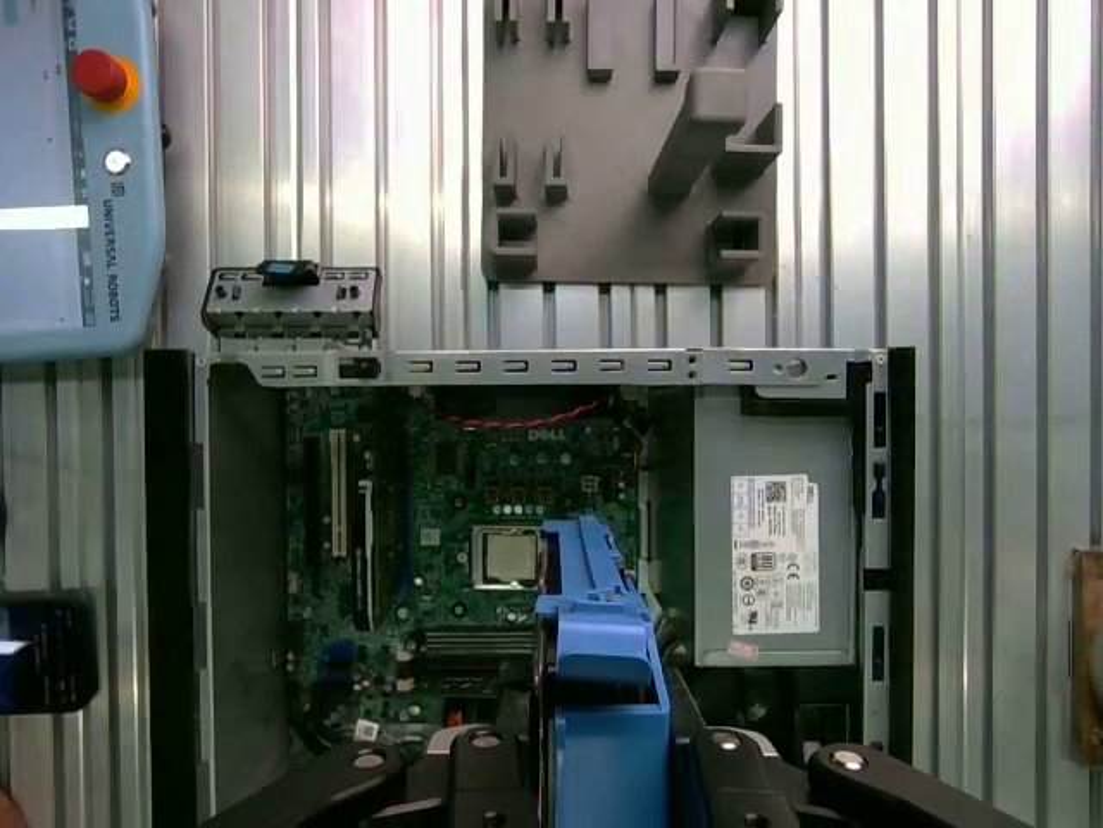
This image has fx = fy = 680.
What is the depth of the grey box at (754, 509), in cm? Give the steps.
Real span: about 12.2 cm
Opposite edges: (754, 414), (754, 664)
Span in pixels = 664 - 414 = 250 px
Distance from the camera = focal length * real span / span in pixels = 680 * 12.2 / 250 = 33.2 cm
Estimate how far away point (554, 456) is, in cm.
46.8
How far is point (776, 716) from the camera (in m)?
0.48
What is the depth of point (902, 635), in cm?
32.0
